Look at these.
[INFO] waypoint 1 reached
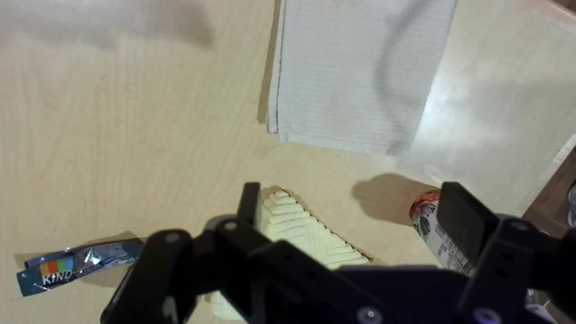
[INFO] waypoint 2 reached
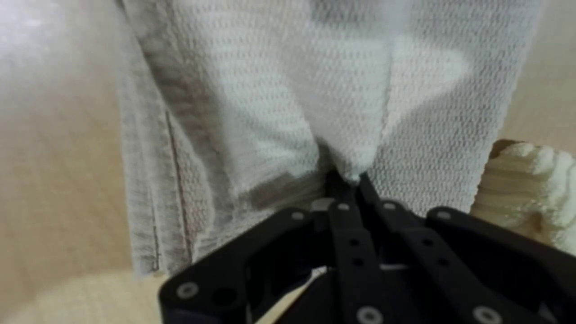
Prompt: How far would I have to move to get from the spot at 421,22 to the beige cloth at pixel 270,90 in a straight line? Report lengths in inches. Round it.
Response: 3 in

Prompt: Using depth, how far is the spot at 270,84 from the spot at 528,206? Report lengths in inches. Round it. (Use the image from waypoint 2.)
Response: 6 in

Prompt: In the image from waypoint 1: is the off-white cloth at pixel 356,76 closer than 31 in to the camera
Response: Yes

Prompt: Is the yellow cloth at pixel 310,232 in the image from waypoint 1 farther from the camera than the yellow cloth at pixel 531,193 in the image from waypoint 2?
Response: Yes

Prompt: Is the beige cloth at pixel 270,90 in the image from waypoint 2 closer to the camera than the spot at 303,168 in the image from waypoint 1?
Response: Yes

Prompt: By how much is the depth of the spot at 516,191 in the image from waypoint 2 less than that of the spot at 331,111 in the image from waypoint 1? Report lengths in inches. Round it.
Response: 8 in

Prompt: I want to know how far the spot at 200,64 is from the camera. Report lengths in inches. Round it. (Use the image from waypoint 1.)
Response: 14 in

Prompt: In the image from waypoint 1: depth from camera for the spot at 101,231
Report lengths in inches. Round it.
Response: 17 in

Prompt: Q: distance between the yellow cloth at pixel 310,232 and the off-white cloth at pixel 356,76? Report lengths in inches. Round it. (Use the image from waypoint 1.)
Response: 8 in

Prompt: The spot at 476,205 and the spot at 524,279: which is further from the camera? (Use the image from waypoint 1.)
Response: The spot at 476,205

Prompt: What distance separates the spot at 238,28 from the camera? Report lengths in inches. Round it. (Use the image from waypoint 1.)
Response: 14 in

